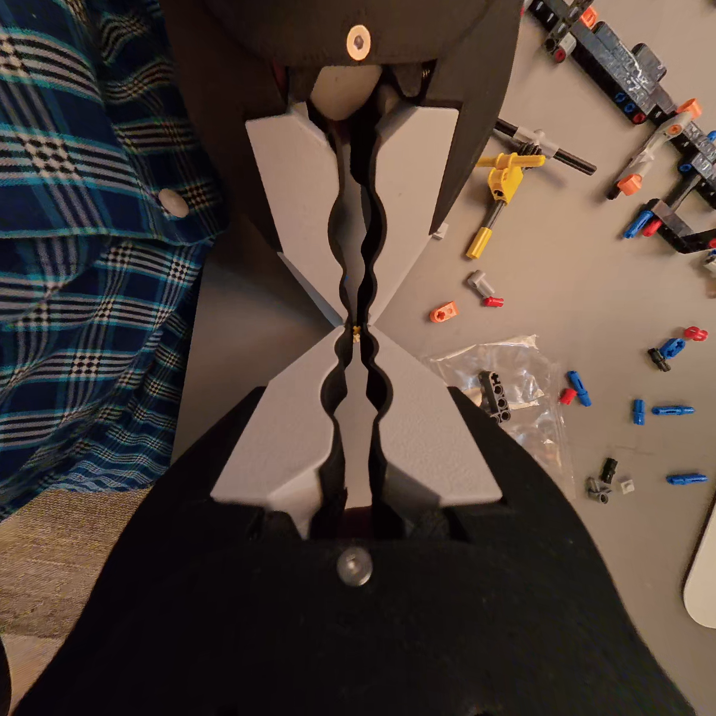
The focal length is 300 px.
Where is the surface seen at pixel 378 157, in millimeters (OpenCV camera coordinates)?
(6, -64, 96)

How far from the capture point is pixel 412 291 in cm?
17.6

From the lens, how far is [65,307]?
0.089m

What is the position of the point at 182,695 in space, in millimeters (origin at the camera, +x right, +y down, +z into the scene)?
(-22, 42, 37)

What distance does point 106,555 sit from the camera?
895mm

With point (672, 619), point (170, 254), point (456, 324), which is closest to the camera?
point (170, 254)

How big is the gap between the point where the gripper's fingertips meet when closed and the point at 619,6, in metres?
0.228

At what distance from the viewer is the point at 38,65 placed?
0.063 metres

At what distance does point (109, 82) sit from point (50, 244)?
6.2cm

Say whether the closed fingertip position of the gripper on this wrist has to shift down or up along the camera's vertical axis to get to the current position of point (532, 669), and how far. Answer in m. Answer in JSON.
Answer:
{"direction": "down", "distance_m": 0.056}

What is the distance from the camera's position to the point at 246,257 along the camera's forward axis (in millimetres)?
166

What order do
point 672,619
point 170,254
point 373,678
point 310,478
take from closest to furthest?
point 373,678
point 310,478
point 170,254
point 672,619

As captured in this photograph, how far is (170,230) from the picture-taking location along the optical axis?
10.6cm

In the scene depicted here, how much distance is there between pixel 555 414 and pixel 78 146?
0.240m

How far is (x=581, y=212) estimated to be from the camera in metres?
0.177

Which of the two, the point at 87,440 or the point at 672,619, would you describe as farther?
the point at 672,619

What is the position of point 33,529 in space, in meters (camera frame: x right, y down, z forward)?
(-0.940, 0.496, 0.870)

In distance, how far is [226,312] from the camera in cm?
16.9

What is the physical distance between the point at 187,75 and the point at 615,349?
243 mm

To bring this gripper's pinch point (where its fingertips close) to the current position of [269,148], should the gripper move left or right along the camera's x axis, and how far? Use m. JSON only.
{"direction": "left", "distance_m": 0.027}

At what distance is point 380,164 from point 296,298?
0.090m

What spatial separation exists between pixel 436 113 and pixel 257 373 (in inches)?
5.65

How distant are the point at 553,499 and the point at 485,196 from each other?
0.546 feet

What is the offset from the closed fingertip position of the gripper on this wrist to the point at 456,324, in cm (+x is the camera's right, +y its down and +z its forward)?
(5.8, -0.5, 2.8)

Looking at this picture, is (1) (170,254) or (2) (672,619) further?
(2) (672,619)

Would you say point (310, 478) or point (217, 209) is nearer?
point (310, 478)

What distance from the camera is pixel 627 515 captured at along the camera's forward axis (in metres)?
0.203
